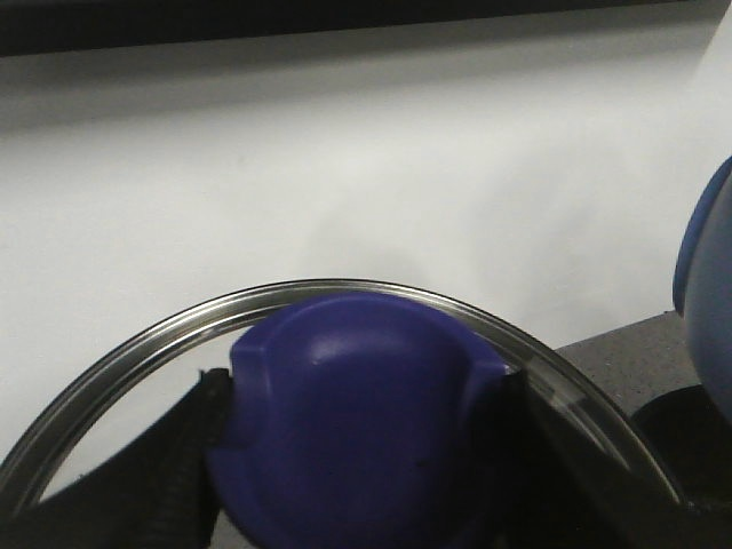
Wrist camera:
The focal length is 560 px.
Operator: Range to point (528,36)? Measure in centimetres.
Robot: 36.3 centimetres.
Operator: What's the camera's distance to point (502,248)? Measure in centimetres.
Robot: Roughly 43.0 centimetres.
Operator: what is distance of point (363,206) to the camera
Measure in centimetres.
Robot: I'd estimate 36.3 centimetres.
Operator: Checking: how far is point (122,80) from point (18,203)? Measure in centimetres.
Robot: ~7.9 centimetres
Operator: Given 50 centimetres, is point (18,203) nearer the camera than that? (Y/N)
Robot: Y
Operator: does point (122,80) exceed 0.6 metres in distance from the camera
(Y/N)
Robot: N
